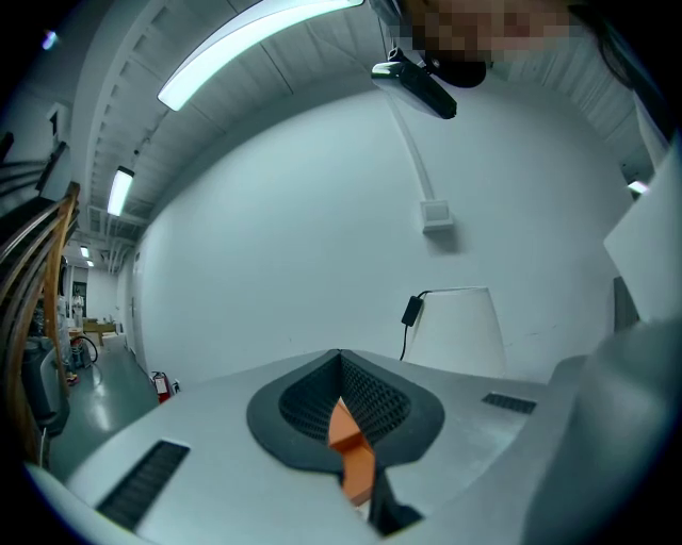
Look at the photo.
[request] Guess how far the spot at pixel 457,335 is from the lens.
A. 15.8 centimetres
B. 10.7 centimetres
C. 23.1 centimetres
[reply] C.
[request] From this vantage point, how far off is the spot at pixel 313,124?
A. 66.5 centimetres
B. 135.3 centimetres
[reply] A.
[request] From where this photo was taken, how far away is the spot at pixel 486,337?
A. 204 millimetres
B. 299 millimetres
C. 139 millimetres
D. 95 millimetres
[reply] A.
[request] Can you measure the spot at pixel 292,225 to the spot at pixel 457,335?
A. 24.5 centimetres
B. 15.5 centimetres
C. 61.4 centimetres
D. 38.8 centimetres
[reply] C.
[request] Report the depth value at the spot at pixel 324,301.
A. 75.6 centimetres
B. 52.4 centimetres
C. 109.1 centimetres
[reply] B.
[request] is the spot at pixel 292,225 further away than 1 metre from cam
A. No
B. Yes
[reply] A.
